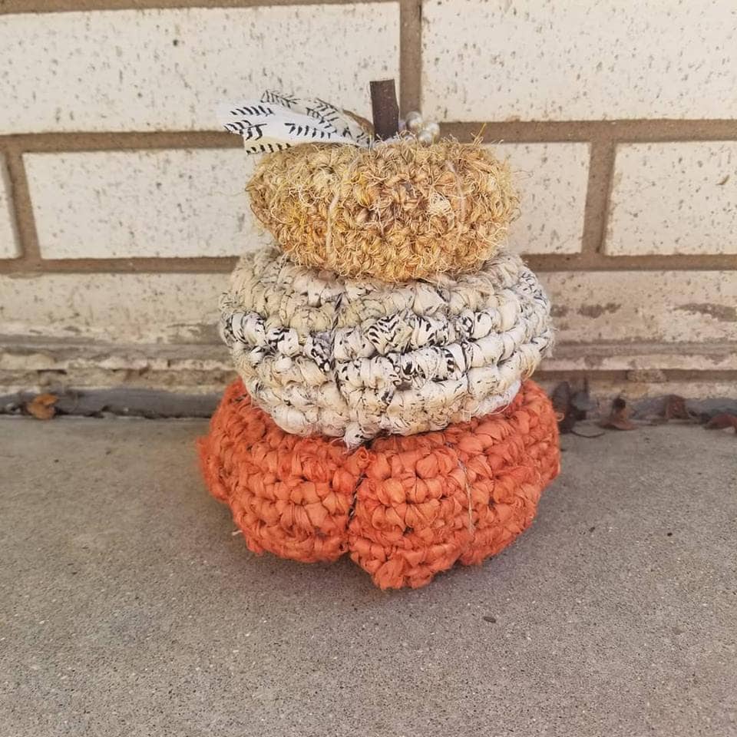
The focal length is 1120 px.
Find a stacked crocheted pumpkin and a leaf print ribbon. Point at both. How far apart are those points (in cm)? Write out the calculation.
Stacked crocheted pumpkin: pixel (381, 354), depth ≈ 52.2 cm
Leaf print ribbon: pixel (290, 122), depth ≈ 52.2 cm
Gap in the image plane ≈ 11.6 cm
Depth gap = 52.2 - 52.2 = 0.0 cm
Straight-line distance = √(gap in the image plane² + depth gap²) = √(11.6² + 0.0²) = 11.6 cm
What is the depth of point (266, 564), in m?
0.581
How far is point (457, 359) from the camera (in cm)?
52.5
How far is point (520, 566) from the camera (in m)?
0.575
